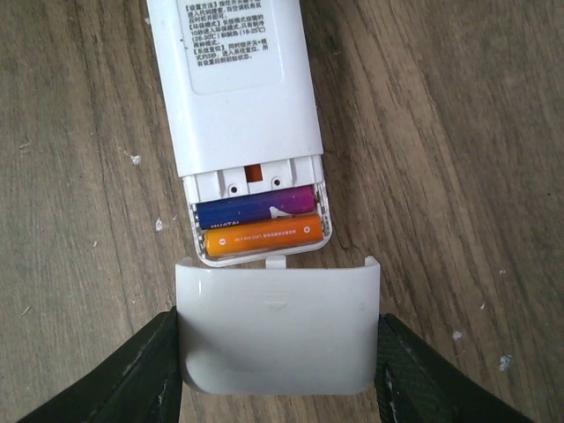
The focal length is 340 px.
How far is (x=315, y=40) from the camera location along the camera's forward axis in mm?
164

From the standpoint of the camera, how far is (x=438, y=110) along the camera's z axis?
6.35 inches

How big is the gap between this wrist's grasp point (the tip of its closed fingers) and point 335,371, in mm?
17

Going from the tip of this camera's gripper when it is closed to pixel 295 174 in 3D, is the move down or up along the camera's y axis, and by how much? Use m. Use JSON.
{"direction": "up", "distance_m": 0.047}

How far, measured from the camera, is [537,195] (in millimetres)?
157

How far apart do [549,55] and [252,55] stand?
0.148 m

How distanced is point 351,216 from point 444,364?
0.096 m

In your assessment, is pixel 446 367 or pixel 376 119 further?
pixel 376 119

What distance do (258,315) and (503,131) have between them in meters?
0.148

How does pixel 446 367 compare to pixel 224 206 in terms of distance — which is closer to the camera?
pixel 446 367

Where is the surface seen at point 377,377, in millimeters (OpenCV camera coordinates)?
(26, 44, 91)

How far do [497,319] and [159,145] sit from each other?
0.173m

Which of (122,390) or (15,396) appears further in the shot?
(15,396)

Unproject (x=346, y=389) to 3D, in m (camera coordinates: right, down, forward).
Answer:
(0.017, 0.045, 0.086)

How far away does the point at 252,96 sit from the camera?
4.67 inches

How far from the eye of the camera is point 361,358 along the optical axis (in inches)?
3.34

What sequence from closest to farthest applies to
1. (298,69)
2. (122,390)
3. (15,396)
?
(122,390)
(298,69)
(15,396)

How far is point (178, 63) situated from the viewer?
0.385ft

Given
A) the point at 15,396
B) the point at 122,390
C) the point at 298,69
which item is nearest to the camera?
the point at 122,390

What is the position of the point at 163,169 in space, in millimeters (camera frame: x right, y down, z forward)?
(-54, -19, 158)

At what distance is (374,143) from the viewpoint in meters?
0.160

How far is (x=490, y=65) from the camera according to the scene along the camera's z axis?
163 mm

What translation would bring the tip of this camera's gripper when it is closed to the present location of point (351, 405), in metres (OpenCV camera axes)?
(0.029, 0.050, 0.053)

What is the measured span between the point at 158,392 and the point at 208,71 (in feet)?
0.320

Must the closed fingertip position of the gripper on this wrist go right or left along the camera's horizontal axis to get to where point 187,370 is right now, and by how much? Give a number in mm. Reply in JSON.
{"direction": "left", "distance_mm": 25}

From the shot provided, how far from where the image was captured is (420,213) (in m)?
0.157

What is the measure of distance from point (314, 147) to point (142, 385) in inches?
3.50
